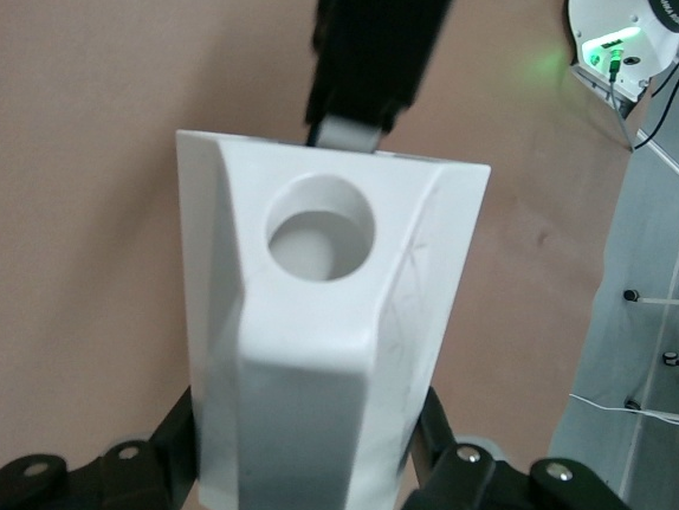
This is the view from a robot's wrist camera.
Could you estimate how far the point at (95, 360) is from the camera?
Approx. 16.4 in.
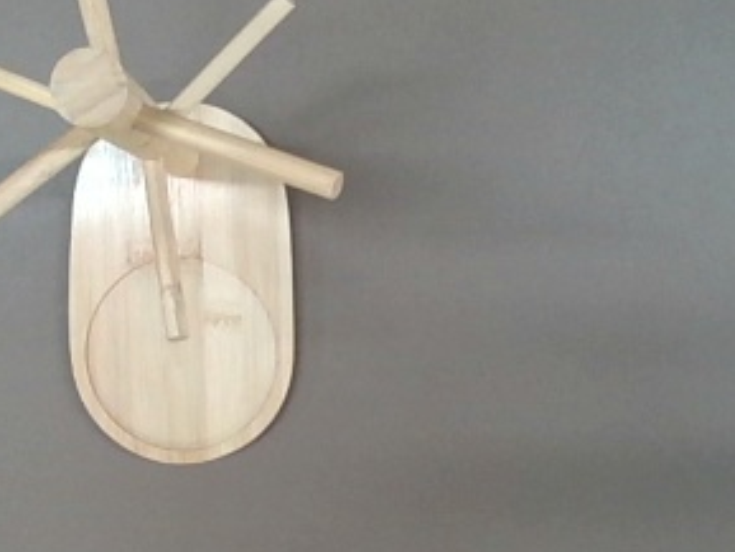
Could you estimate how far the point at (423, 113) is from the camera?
Approx. 24.1 in.
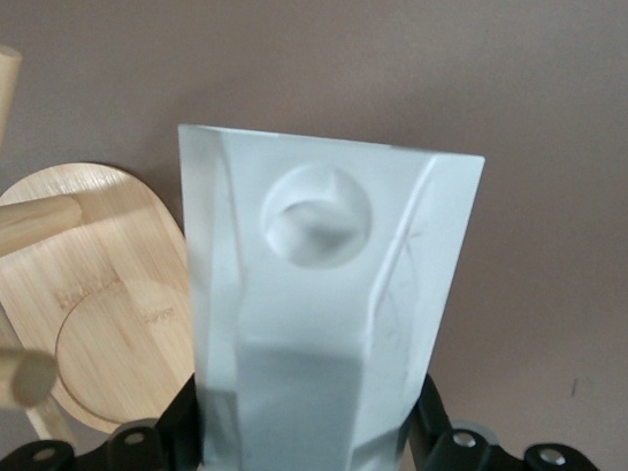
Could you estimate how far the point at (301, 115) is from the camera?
Approx. 14.0 in.
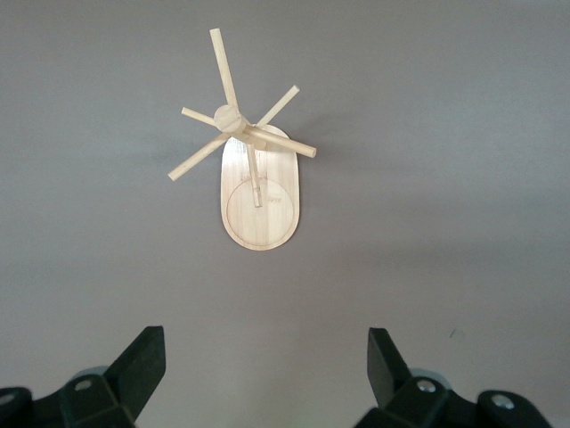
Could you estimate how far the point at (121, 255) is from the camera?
Approx. 25.0 in.
